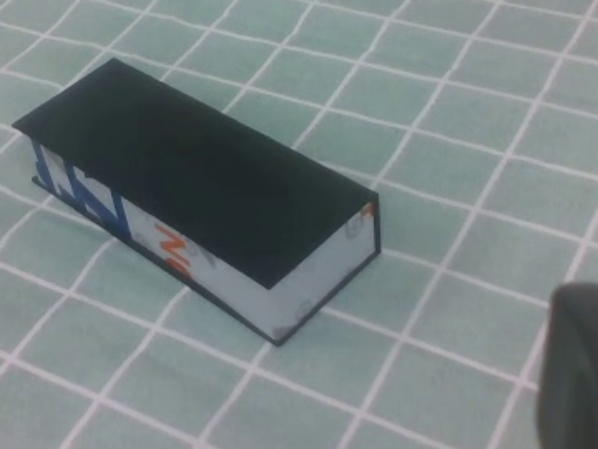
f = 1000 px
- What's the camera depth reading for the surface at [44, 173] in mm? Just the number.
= 480
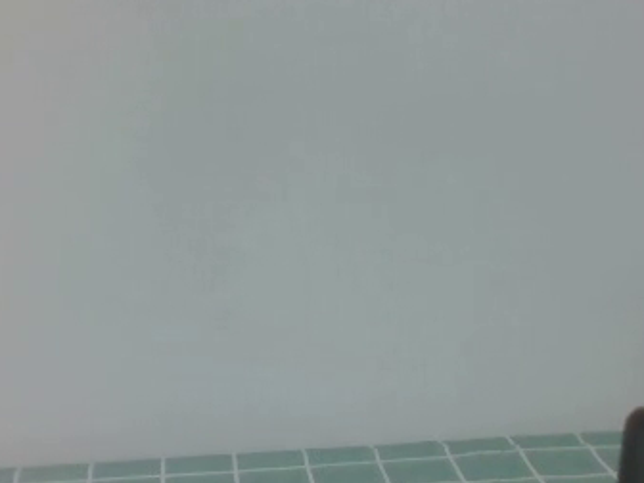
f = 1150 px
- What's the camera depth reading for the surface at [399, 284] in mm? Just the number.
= 707
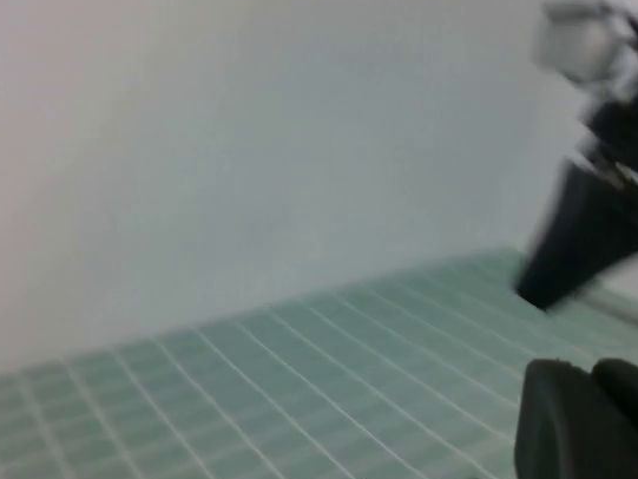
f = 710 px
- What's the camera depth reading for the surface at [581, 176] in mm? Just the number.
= 349
